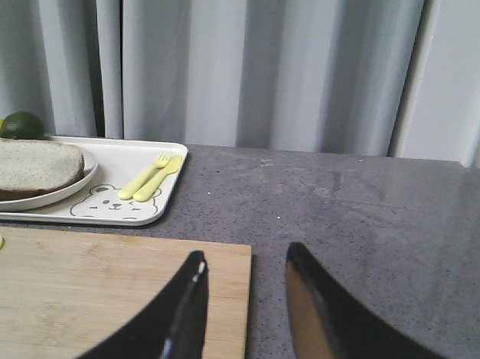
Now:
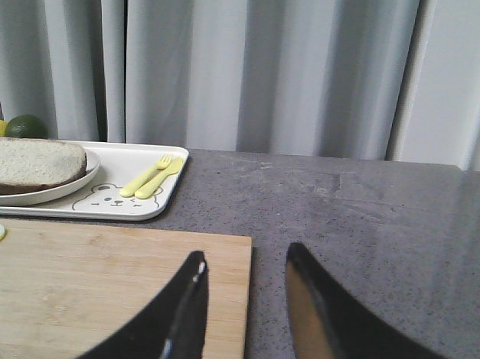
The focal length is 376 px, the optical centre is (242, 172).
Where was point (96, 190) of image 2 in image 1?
[94, 192]
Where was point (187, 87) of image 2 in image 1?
[186, 81]
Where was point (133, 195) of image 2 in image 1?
[132, 197]
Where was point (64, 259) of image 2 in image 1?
[62, 271]
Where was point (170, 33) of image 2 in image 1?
[167, 26]
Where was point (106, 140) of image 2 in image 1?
[103, 135]
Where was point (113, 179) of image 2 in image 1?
[112, 180]
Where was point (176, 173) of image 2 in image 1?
[175, 173]
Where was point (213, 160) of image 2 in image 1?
[213, 158]
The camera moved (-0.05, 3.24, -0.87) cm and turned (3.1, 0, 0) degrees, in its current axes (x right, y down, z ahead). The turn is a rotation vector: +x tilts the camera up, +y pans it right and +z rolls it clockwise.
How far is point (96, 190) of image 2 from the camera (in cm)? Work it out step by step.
Match in image 1: (94, 192)
Lens distortion: small
Corrected for the turn = (94, 192) rotated by (-3.1, 0, 0) degrees = (93, 212)
Disparity in y = 212 - 190 = 22 px
Pixels from centre = 212 - 172 = 40 px
Depth = (focal length × move down - pixels from centre × move ahead) / disparity = (376 × 3.24 - 40 × (-0.87)) / 22 = (1218.24 - (-34.8)) / 22 = 1253.04 / 22 = 57.0 cm
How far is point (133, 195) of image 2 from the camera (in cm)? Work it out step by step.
Match in image 1: (132, 197)
Lens distortion: small
Corrected for the turn = (132, 197) rotated by (-3.1, 0, 0) degrees = (131, 218)
Disparity in y = 218 - 195 = 23 px
Pixels from centre = 218 - 172 = 46 px
Depth = (focal length × move down - pixels from centre × move ahead) / disparity = (376 × 3.24 - 46 × (-0.87)) / 23 = (1218.24 - (-40.02)) / 23 = 1258.26 / 23 = 54.7 cm
